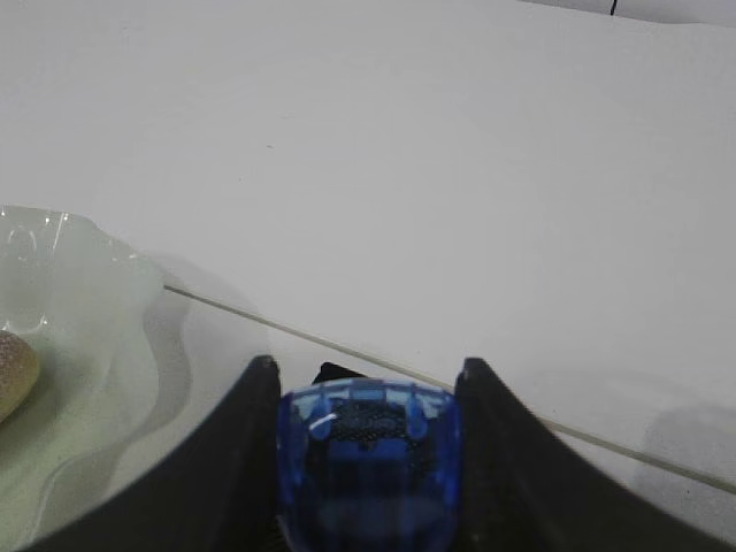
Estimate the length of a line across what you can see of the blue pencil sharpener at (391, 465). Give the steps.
Physical size ≈ 3.2 cm
Endpoints: (278, 465), (460, 465)
Apparent size = 460 − 278 = 182 px
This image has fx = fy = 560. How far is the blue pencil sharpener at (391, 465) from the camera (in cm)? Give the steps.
Distance from the camera = focal length × physical size ÷ apparent size = 560 × 3.2 ÷ 182 = 9.8 cm
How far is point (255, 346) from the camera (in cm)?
31.8
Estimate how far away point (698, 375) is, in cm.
30.5
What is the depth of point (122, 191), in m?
0.421
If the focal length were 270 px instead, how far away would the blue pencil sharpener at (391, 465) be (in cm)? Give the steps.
Distance from the camera = focal length × physical size ÷ apparent size = 270 × 3.2 ÷ 182 = 4.7 cm
